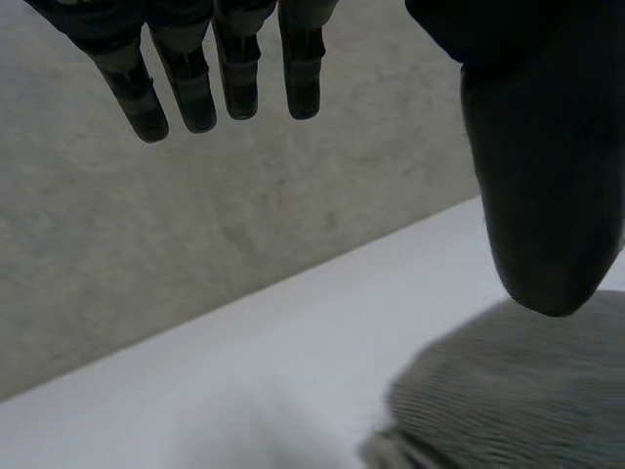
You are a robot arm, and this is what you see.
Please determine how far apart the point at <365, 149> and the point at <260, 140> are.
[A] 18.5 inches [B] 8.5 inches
B
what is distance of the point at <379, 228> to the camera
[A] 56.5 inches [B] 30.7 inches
B
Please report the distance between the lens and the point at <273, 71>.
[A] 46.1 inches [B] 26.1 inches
B
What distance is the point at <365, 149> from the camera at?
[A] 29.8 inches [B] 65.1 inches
A
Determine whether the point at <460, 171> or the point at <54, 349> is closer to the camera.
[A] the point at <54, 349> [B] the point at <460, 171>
A
